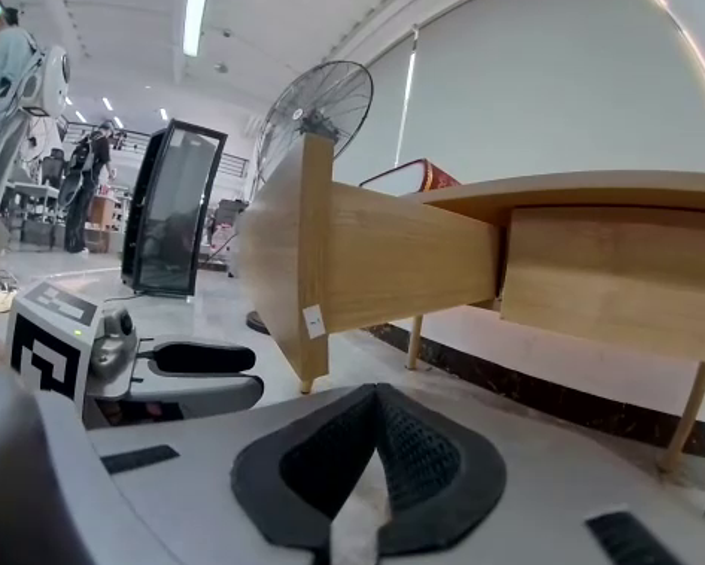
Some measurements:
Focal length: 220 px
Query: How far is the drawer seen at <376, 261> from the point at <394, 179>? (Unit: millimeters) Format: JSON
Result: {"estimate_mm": 227}
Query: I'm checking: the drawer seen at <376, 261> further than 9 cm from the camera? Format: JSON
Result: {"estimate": true}
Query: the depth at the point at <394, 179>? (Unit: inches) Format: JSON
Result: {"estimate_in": 12.0}
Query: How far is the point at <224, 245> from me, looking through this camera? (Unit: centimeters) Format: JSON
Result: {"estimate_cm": 296.5}
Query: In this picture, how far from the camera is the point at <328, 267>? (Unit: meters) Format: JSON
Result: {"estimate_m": 0.116}
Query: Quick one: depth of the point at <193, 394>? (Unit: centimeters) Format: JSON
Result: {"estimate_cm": 12.5}
